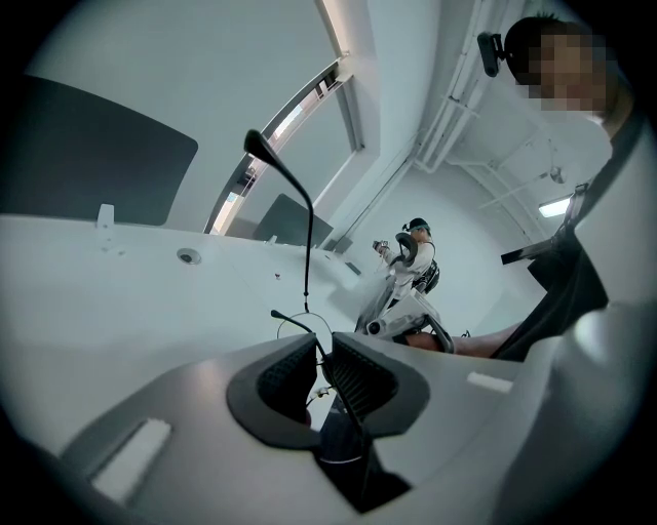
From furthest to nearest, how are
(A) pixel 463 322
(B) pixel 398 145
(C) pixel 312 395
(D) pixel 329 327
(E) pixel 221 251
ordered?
1. (A) pixel 463 322
2. (B) pixel 398 145
3. (D) pixel 329 327
4. (E) pixel 221 251
5. (C) pixel 312 395

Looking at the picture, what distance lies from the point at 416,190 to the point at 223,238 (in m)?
2.587

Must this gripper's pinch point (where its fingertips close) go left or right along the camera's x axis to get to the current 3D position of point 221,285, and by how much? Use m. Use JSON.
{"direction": "left", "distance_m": 0.276}

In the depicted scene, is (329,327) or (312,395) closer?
(312,395)

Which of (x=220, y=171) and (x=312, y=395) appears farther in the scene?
(x=220, y=171)

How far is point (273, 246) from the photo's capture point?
0.802m

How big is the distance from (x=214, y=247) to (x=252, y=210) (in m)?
0.487

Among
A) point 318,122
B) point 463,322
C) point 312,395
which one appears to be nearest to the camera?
point 312,395

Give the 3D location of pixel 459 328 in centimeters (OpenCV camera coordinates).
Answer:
(215.2, 110.5, 189.4)

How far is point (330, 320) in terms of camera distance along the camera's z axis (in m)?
0.577

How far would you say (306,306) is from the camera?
528 mm

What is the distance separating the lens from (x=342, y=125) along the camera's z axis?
2.817ft

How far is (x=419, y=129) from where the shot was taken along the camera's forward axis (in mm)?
1542

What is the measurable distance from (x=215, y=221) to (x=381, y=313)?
3.261ft

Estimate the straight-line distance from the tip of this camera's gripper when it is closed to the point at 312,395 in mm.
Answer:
287

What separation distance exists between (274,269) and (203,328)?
39.5cm

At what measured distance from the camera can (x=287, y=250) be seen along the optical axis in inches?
35.41

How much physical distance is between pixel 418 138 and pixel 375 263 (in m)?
2.028

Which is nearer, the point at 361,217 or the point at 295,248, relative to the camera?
the point at 295,248

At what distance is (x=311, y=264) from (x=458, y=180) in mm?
2722

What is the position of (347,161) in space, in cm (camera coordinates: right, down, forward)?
(20.5, -91.2, 127.3)

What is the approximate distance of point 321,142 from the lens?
851 millimetres

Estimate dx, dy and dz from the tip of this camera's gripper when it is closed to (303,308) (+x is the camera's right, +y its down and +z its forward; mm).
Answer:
(-86, 119, 423)

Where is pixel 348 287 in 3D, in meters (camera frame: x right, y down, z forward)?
(0.171, 0.204, 1.118)

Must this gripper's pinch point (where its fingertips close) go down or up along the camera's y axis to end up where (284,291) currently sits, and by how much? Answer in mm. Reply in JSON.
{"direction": "down", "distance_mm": 61}

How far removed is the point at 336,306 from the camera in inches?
28.42

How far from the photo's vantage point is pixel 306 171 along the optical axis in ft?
3.184
